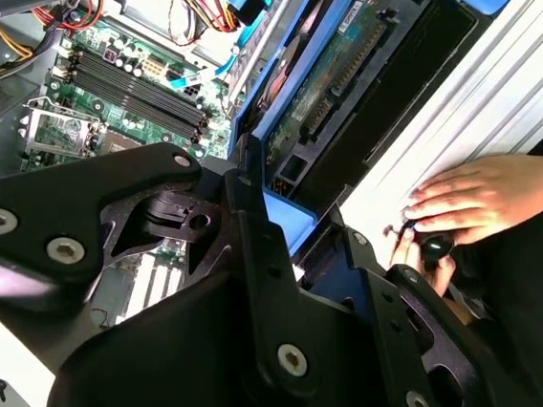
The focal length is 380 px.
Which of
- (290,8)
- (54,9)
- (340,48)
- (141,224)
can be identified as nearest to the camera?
(141,224)

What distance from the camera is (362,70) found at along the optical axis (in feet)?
0.391

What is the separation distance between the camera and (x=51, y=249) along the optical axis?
0.210 ft

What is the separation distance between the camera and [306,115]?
5.21 inches

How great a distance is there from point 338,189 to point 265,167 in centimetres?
2.9

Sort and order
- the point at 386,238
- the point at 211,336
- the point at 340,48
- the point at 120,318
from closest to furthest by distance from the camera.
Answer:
1. the point at 211,336
2. the point at 340,48
3. the point at 120,318
4. the point at 386,238

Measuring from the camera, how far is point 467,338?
0.104 m

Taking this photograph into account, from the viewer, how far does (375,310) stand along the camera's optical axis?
0.091 metres

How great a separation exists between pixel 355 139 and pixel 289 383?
90 millimetres

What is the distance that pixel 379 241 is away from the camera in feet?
1.739

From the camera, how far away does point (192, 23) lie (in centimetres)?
33.1

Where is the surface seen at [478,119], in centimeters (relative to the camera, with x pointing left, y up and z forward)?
(-23.8, 9.6, 44.0)

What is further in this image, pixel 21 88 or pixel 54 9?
pixel 21 88

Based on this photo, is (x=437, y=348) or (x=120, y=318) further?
(x=120, y=318)

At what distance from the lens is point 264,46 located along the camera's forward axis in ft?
0.781

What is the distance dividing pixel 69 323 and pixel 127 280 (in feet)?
1.323

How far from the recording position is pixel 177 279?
0.489 meters

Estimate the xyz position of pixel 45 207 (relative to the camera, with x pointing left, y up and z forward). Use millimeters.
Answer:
(43, -1, 70)

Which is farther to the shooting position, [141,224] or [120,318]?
[120,318]

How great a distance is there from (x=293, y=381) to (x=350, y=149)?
0.289 ft

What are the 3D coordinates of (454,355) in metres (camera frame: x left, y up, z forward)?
(-0.048, -0.040, 0.100)
